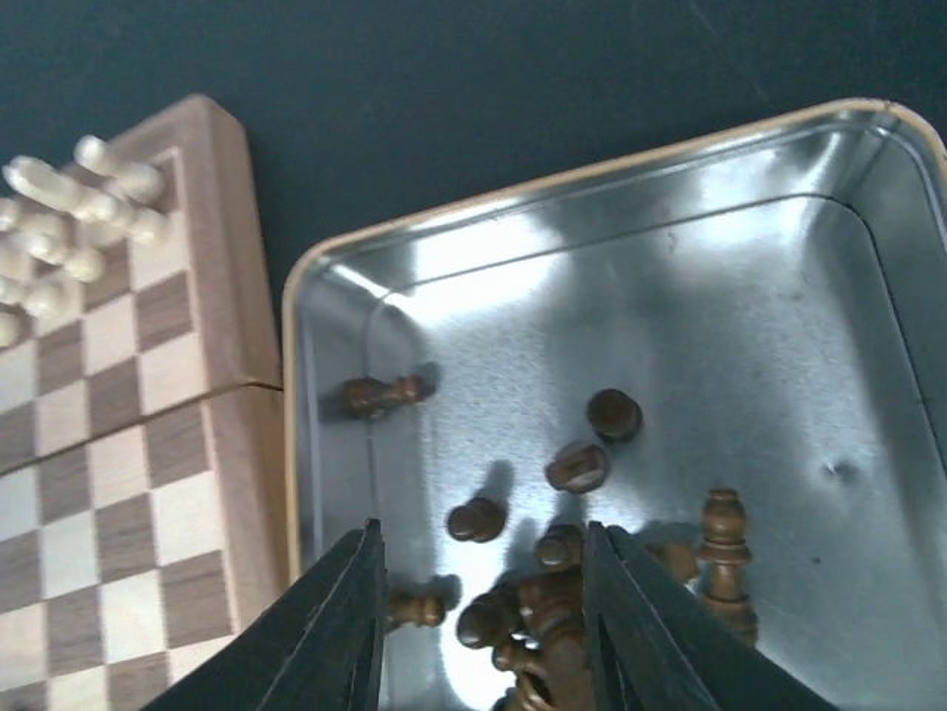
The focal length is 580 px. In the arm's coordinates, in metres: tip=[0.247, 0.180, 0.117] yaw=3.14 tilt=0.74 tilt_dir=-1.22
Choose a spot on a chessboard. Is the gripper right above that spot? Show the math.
Chessboard: pixel (142, 539)
Spot straight below the gripper: (574, 528)
Gap right in the picture: about -0.168 m
Gap up in the picture: about -0.007 m
Picture right, in the arm's axes = (cos(yaw), sin(yaw)) = (cos(3.14), sin(3.14)) = (-1.000, 0.002)
Picture up, in the arm's axes = (-sin(yaw), cos(yaw)) = (-0.002, -1.000)
Move = gap right * picture right + gap up * picture up = -0.168 * (-1.000, 0.002) + (-0.007) * (-0.002, -1.000) = (0.168, 0.007) m
Target = tip + move = (0.247, 0.180) + (0.168, 0.007) = (0.415, 0.187) m
Distance to move = sqrt(0.168^2 + 0.007^2) = 0.168 m
Lined up (within 0.02 m)? 0.168 >= 0.02, so no
